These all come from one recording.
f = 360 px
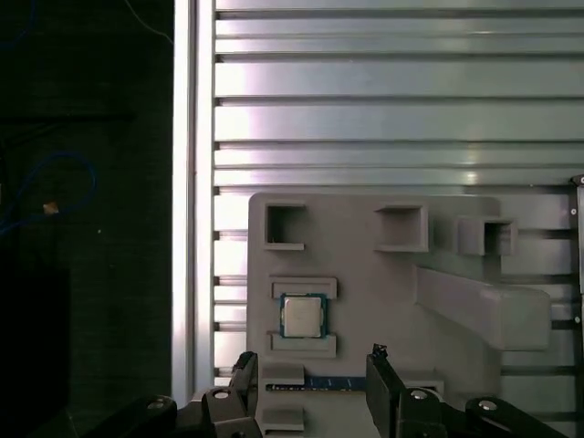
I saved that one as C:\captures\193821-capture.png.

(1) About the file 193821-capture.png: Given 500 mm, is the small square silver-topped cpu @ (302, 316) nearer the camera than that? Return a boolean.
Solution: True
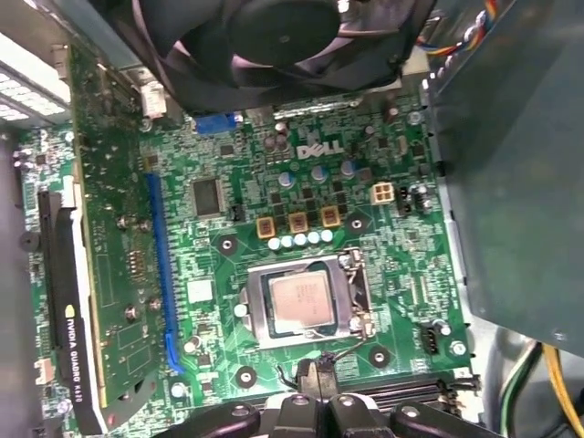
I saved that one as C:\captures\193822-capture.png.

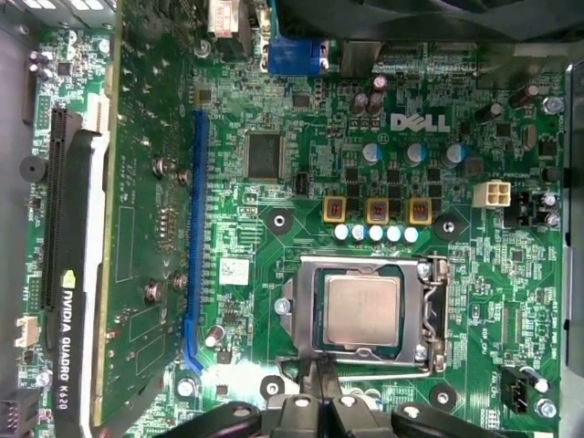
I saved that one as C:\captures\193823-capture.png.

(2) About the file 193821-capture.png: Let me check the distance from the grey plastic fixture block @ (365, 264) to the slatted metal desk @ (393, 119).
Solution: 133 mm
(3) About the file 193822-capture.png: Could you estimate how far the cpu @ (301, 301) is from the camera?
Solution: 199 mm
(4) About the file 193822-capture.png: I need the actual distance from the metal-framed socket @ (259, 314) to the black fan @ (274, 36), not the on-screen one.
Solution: 141 mm
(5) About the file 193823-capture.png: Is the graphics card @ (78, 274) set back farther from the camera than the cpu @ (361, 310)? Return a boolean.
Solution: False
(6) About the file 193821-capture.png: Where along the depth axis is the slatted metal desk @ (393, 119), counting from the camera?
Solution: 323 mm
